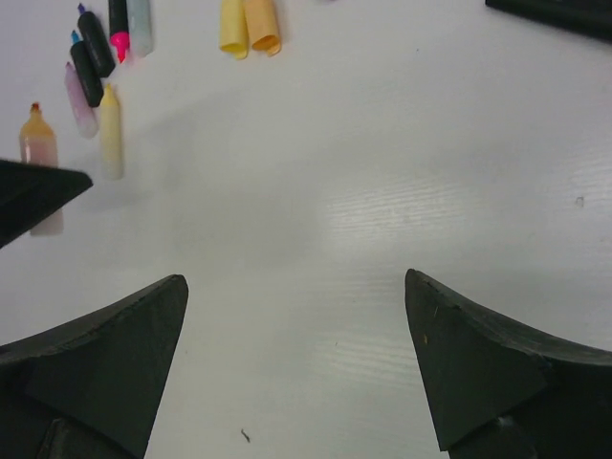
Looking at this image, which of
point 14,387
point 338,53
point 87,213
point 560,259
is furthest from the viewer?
point 87,213

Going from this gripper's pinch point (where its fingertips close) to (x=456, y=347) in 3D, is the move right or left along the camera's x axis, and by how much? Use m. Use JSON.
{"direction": "right", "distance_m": 0.044}

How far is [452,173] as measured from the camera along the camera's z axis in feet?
0.73

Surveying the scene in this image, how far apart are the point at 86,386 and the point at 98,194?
1.319 feet

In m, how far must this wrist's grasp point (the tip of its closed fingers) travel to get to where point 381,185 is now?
0.12

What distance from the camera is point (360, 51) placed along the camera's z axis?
253 millimetres

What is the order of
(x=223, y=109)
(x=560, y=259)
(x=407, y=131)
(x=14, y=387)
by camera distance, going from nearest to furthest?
1. (x=14, y=387)
2. (x=560, y=259)
3. (x=407, y=131)
4. (x=223, y=109)

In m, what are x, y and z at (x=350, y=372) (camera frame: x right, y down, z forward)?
(0.029, 0.096, 0.259)

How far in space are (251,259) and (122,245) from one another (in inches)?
7.12

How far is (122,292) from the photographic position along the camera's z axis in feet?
1.32

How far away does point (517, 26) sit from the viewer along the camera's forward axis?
203 mm

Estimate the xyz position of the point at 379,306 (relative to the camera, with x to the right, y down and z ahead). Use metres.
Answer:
(0.047, 0.049, 0.247)

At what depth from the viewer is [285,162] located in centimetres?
28.8

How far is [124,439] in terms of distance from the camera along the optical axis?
99mm

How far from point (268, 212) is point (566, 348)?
0.24 m

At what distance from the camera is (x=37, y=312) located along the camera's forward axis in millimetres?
511

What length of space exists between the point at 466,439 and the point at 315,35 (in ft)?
0.88

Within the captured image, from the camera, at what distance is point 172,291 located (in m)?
0.13

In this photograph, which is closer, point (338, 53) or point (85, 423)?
point (85, 423)

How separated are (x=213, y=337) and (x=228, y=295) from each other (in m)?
0.04

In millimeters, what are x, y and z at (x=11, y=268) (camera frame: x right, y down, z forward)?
(-441, 54, 557)

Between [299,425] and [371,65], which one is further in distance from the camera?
[299,425]

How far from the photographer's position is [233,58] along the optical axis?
0.32m

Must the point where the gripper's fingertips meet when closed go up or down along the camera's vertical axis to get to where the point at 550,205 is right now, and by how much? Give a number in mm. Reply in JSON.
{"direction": "up", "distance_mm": 33}

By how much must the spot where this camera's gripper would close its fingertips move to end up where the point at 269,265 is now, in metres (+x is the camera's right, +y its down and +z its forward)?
(-0.025, 0.007, 0.147)

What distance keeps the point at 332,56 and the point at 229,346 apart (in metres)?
0.24

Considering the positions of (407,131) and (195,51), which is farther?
(195,51)
